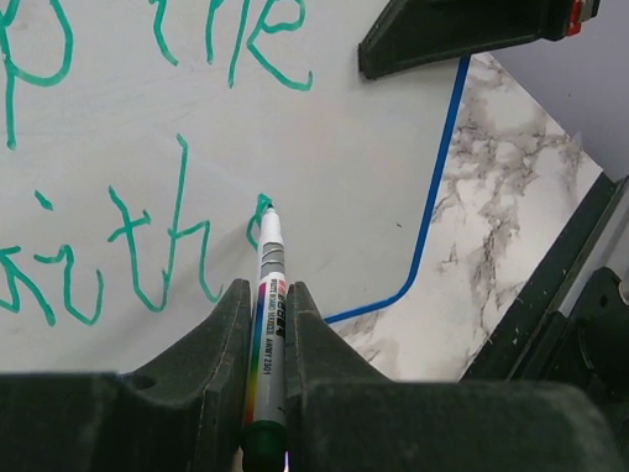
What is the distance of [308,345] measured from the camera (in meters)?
0.096

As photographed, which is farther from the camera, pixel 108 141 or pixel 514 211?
pixel 514 211

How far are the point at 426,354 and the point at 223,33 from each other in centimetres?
25.1

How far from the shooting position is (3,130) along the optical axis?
0.146 meters

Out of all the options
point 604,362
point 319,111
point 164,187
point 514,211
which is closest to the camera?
point 164,187

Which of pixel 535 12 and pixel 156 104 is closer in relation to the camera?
pixel 156 104

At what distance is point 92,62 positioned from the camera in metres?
0.151

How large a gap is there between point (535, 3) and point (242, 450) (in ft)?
0.679

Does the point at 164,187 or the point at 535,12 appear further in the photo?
the point at 535,12

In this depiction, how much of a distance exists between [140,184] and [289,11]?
85mm

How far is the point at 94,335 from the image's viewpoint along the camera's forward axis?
196 millimetres

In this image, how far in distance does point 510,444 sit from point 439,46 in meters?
0.203

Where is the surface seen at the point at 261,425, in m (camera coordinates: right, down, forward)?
(-0.010, 0.037, 0.093)

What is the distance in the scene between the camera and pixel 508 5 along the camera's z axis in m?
0.210

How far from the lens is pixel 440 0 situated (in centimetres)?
19.5

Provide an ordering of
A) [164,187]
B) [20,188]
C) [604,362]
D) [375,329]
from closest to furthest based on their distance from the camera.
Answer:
[20,188]
[164,187]
[375,329]
[604,362]

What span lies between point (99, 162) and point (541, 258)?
395 mm

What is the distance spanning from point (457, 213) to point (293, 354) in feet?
1.162

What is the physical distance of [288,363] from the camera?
88 mm

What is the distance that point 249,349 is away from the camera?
12.0cm

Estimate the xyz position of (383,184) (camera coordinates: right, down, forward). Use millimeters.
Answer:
(34, -25, 242)

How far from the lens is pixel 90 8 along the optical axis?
0.471 feet

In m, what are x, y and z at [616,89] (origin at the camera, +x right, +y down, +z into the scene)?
(0.346, -0.168, 0.566)
